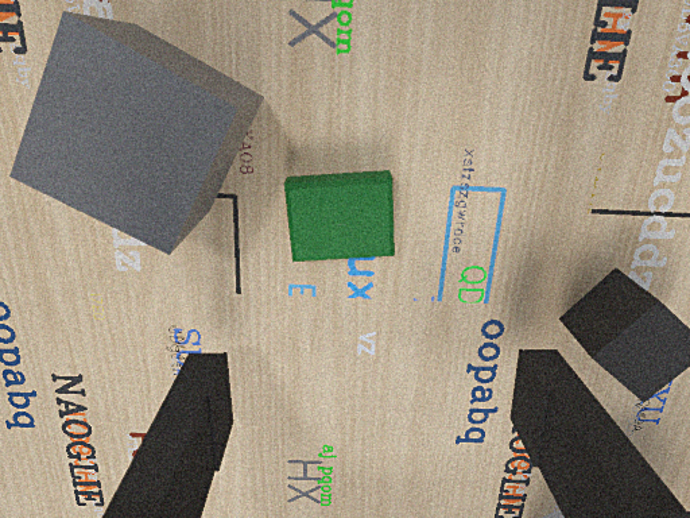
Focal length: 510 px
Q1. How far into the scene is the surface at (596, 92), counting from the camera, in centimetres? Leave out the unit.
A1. 13.7

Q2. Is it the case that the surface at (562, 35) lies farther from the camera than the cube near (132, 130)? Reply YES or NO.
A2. YES

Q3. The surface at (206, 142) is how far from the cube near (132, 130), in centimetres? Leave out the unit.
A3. 1.5

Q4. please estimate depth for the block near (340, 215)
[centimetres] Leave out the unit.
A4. 13.7

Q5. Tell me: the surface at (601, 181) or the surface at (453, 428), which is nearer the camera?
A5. surface at (601, 181)

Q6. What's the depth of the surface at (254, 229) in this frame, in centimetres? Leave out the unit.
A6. 15.1

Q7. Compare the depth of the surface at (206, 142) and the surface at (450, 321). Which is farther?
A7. surface at (450, 321)

